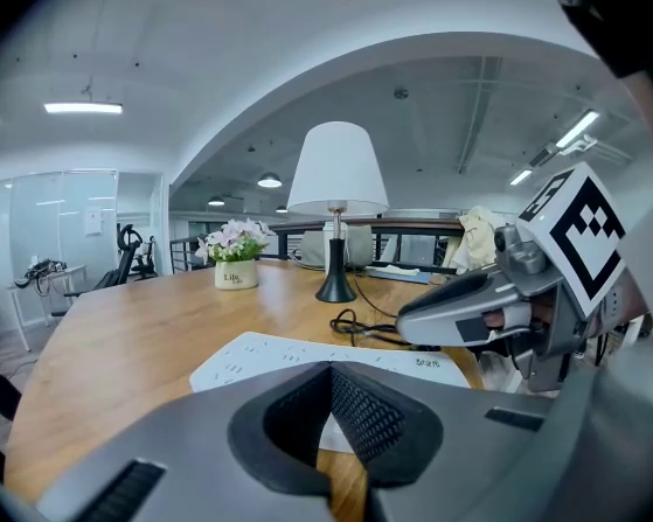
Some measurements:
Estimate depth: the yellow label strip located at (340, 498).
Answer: I can't spot any yellow label strip.
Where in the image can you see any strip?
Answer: (313, 355)
